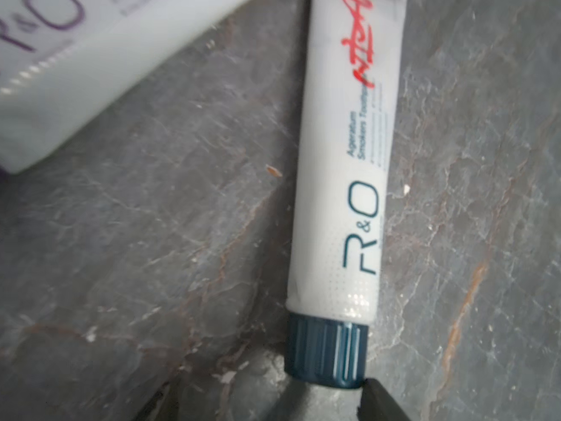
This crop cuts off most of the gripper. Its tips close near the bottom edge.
**Question:** Camera view: the red scribble near (x=361, y=42) left or right of the gripper?
A) right B) left
**Answer:** A) right

**Question:** Lateral offset direction of the white tube near (x=20, y=64) relative to the TCP: left or right?
A) left B) right
**Answer:** A) left

**Question:** Still short of the red scribble near (x=361, y=42) after the jaws advance 2 in straight ahead?
A) No B) Yes
**Answer:** B) Yes

**Question:** How far forward is the white tube near (x=20, y=64), measured from the fingertips along where the gripper points? Measure in inches.
**Answer:** 0.8 in.

